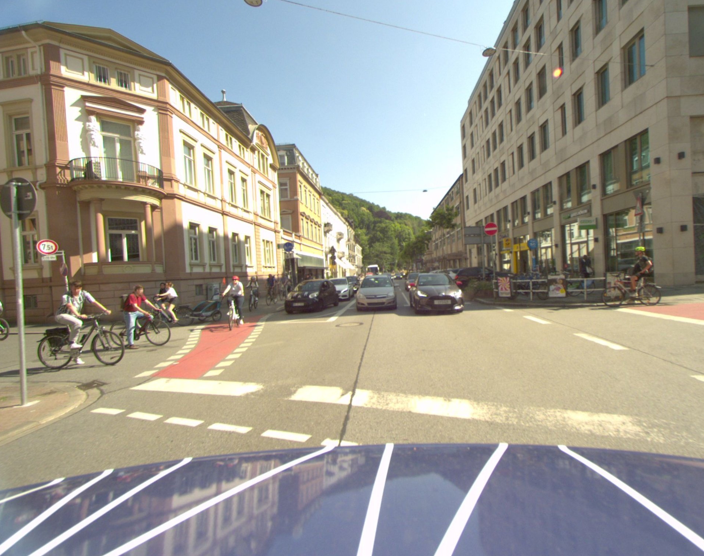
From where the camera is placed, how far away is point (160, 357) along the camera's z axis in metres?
8.48

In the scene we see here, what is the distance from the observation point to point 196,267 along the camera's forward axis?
1925 cm

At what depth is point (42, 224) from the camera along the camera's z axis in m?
15.6

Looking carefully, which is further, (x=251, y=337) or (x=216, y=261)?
(x=216, y=261)

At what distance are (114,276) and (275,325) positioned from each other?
25.5 feet

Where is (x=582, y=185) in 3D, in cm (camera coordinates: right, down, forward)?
(1558, -624, 2101)

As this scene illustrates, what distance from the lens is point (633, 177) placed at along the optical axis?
16.2 meters

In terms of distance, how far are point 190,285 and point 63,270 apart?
4859 mm

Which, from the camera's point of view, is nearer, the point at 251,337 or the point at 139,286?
the point at 251,337

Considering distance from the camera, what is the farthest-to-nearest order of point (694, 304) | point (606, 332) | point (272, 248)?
point (272, 248) → point (694, 304) → point (606, 332)

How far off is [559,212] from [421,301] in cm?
1852

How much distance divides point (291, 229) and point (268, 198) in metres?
9.85

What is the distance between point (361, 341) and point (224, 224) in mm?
17239

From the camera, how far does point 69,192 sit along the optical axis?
15.5 metres

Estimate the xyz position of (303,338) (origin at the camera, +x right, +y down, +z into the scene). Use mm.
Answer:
(-1231, 1638, 9276)

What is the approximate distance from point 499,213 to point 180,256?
110ft

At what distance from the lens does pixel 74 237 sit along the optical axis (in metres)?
15.6

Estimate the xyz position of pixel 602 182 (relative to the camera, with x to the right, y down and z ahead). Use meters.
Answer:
(15.15, -5.74, 18.62)

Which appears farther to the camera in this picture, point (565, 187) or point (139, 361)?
point (565, 187)

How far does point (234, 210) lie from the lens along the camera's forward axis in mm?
24406

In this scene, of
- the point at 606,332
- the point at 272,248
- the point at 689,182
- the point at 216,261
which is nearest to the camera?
the point at 606,332

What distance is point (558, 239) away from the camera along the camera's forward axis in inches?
947

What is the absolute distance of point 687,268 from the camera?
1368 cm
